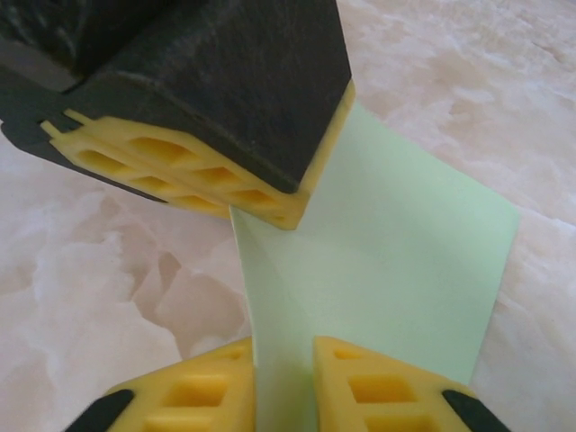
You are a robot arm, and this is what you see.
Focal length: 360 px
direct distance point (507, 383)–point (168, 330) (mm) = 113
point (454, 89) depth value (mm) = 217
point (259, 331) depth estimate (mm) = 109
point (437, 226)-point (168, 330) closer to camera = point (168, 330)
